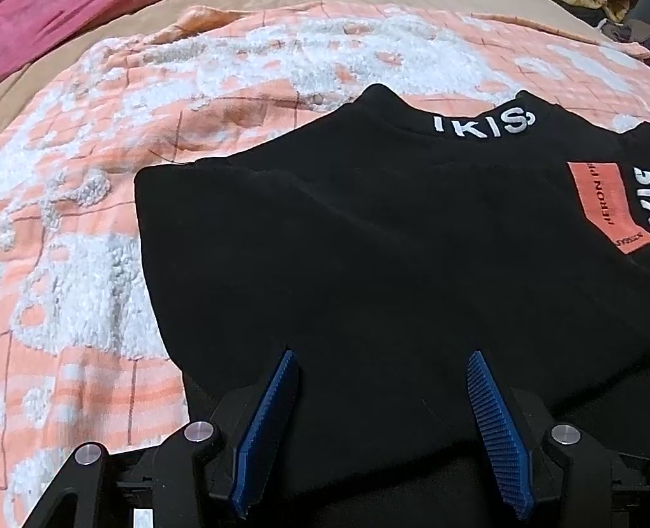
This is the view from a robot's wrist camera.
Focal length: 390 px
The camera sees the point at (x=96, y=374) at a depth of 14.2 cm.
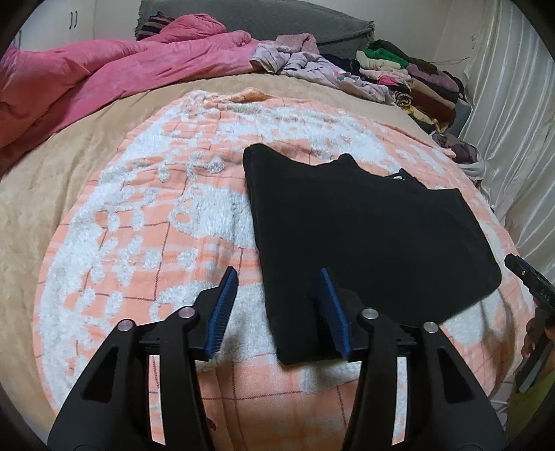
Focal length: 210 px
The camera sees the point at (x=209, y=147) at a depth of 27.1 cm.
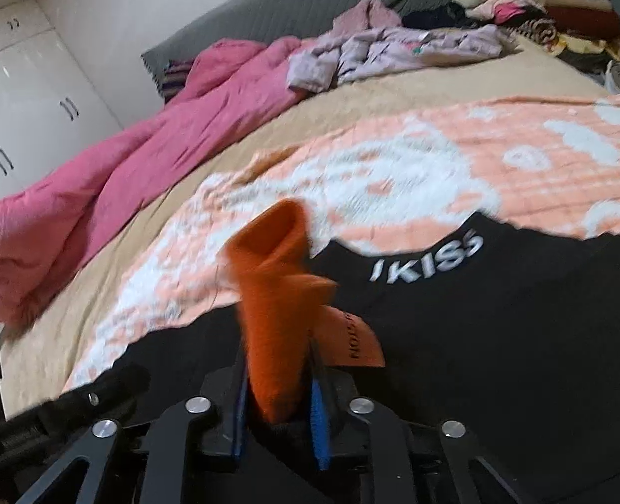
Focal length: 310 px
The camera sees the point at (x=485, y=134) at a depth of 34.7 cm.
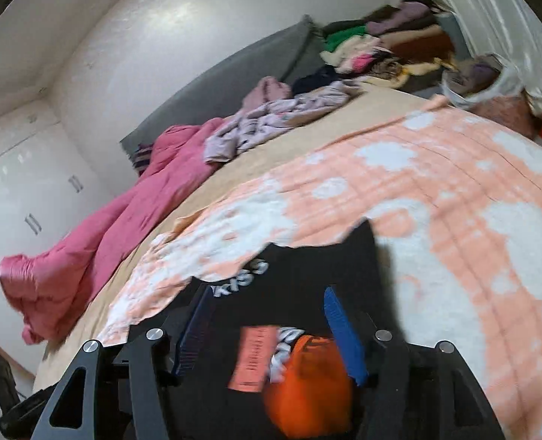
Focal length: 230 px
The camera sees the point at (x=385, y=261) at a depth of 21.2 cm.
